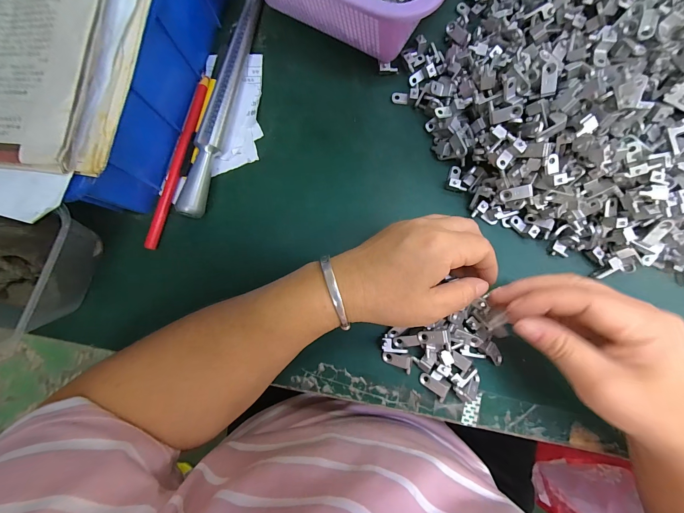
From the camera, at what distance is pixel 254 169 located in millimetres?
268

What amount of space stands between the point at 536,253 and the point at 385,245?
0.160m

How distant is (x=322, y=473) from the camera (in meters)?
0.179

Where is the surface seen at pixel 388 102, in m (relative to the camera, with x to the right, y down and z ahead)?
(0.043, -0.144, 0.275)

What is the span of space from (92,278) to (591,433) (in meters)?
0.436

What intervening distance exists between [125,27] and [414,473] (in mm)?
346

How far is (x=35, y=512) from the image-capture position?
0.394 feet

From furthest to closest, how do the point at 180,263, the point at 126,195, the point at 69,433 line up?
1. the point at 180,263
2. the point at 126,195
3. the point at 69,433

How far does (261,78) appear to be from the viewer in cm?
27.8

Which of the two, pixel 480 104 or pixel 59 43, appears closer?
pixel 59 43

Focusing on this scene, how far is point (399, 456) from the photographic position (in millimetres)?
211

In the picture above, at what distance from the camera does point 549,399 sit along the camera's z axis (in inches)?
9.60

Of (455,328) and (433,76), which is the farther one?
(433,76)

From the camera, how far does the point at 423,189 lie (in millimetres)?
266

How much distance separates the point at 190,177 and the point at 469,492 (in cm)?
32.5

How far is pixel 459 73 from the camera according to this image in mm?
261

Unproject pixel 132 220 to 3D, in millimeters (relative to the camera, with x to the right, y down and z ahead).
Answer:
(-183, -31, 257)

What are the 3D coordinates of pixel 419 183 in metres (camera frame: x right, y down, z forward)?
(0.070, -0.066, 0.266)

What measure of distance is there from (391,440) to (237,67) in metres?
0.342

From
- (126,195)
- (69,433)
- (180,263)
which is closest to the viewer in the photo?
(69,433)

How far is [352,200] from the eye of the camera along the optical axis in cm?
26.4

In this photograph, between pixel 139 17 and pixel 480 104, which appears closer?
pixel 139 17

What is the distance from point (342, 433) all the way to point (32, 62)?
30.7 centimetres
